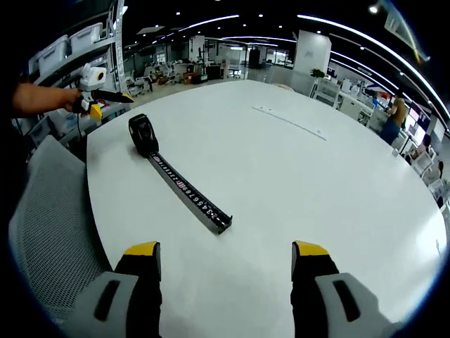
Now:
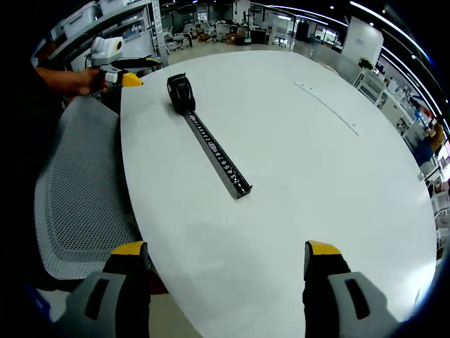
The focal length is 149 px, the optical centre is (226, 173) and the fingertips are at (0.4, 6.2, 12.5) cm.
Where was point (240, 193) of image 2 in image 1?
[221, 227]
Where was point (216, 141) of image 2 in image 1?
[184, 179]
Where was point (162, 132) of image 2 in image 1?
[127, 176]
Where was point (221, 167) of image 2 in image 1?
[194, 204]
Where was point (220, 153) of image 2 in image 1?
[190, 190]
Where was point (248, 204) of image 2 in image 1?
[231, 237]
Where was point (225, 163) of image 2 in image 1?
[197, 199]
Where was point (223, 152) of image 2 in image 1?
[194, 188]
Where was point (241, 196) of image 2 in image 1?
[222, 230]
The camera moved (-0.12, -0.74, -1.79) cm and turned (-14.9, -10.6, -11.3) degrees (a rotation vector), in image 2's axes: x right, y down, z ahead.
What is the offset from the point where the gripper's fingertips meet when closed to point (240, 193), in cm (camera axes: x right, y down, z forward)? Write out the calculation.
In image 1: (221, 227)
Lens distortion: small
Without the rotation = (221, 227) rotated by (14.9, 10.6, 11.3) degrees = (242, 187)
Shift in y = 187 - 193 = -6 px, too small to triangulate
Depth by eye: about 21.1 cm
Right of the camera = (x - centre x) * depth / focal length = (240 - 226) * 21.1 / 149 = 2.0 cm
Down from the camera = (y - centre y) * depth / focal length = (193 - 173) * 21.1 / 149 = 2.8 cm
From the fingertips = (right, down, depth) - fingertips = (2.0, 2.8, 21.1) - (0.4, 6.2, 12.5) = (1.6, -3.4, 8.6) cm
Is that point where the fingertips would close? no
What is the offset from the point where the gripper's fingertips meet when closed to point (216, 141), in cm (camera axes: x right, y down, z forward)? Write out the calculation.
In image 1: (184, 179)
Lens distortion: small
Without the rotation = (184, 179) rotated by (14.9, 10.6, 11.3) degrees = (215, 135)
Shift in y = 135 - 141 = -6 px, too small to triangulate
Depth by eye: about 26.4 cm
Right of the camera = (x - centre x) * depth / focal length = (216 - 226) * 26.4 / 149 = -1.8 cm
Down from the camera = (y - centre y) * depth / focal length = (141 - 173) * 26.4 / 149 = -5.7 cm
From the fingertips = (right, down, depth) - fingertips = (-1.8, -5.7, 26.4) - (0.4, 6.2, 12.5) = (-2.2, -11.9, 13.9) cm
Is that point where the fingertips would close? no
